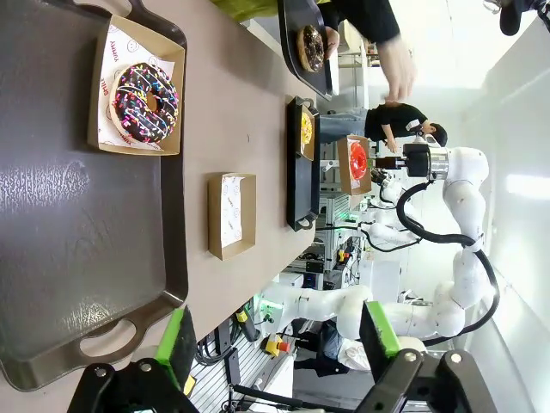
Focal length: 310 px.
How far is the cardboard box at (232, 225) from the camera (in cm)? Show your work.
Real size ≈ 15.2 cm
Opposite edges: (232, 173), (232, 256)
Size in the image = 256 − 173 = 83 px
Distance from the camera = focal length × real size / size in the image = 310 × 15.2 / 83 = 56.8 cm
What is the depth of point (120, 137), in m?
0.307
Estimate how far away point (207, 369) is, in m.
0.775
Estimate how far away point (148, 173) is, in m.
0.370
